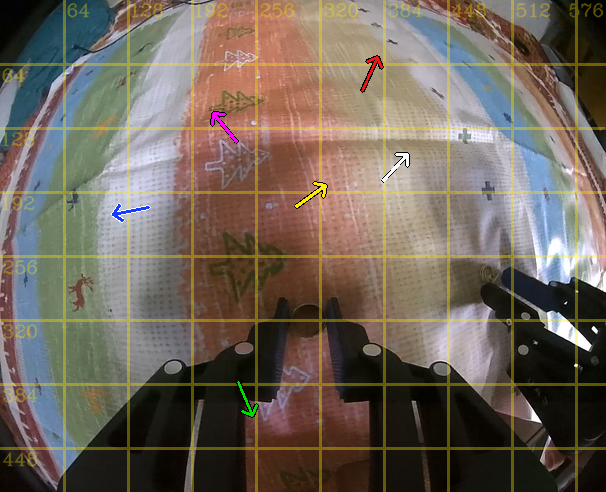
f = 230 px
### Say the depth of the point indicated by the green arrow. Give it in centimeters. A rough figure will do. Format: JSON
{"value_cm": 10}

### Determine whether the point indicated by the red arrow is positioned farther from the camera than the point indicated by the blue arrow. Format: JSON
{"value": true}

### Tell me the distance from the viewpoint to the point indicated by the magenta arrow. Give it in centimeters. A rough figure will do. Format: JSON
{"value_cm": 14}

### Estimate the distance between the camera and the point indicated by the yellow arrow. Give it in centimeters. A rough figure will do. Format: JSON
{"value_cm": 14}

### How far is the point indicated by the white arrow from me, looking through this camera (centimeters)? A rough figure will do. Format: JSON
{"value_cm": 15}

